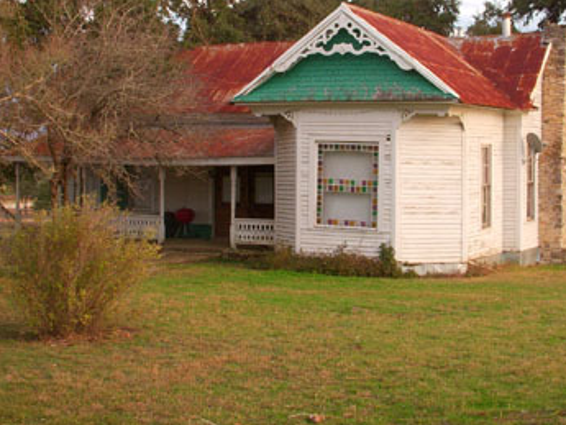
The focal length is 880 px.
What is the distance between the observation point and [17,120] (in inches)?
737

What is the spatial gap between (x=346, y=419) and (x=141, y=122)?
1466 cm

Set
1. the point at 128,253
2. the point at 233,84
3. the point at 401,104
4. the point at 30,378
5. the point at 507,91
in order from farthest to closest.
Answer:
the point at 233,84 → the point at 507,91 → the point at 401,104 → the point at 128,253 → the point at 30,378

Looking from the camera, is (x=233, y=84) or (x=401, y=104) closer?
(x=401, y=104)

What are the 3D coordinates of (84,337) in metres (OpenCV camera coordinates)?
(-2.43, 1.52, 11.09)

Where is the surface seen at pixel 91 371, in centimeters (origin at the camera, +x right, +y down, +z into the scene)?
(-198, 164, 939)

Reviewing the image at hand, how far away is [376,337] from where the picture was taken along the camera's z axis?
36.6 feet

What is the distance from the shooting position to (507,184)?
2134cm

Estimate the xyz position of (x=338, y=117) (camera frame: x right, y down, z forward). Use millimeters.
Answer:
(1196, -2040, 18840)

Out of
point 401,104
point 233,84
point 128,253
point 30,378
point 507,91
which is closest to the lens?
point 30,378

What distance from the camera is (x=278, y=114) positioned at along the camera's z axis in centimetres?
1950

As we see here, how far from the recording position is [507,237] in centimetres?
2154

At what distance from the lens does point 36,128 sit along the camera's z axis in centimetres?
1931

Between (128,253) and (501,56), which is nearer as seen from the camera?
(128,253)

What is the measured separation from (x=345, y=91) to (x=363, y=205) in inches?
97.5

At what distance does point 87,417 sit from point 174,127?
1505cm

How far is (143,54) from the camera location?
66.8 feet

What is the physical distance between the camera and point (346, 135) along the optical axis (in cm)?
1876

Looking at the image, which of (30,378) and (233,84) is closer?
(30,378)

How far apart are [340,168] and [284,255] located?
7.36 ft

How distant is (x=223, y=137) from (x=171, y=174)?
3.52m

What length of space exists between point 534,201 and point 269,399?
15.9m

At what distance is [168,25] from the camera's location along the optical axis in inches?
982
